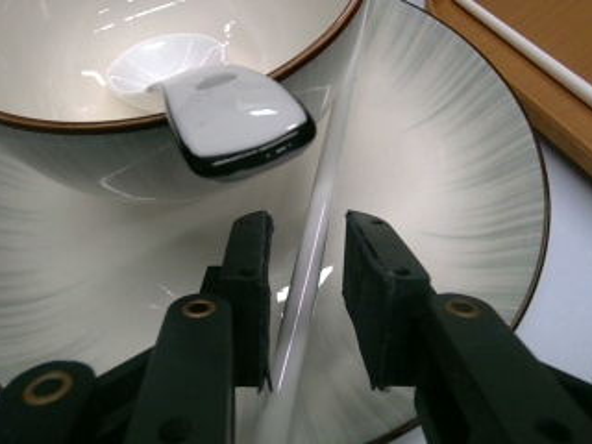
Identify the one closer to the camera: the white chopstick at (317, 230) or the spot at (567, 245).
the white chopstick at (317, 230)
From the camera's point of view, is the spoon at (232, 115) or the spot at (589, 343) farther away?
the spot at (589, 343)
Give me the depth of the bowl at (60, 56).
12.2 cm
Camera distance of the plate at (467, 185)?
13.5 cm
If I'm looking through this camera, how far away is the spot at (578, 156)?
14.8 cm
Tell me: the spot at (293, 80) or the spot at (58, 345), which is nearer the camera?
the spot at (293, 80)
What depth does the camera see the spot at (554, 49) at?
18.2 cm
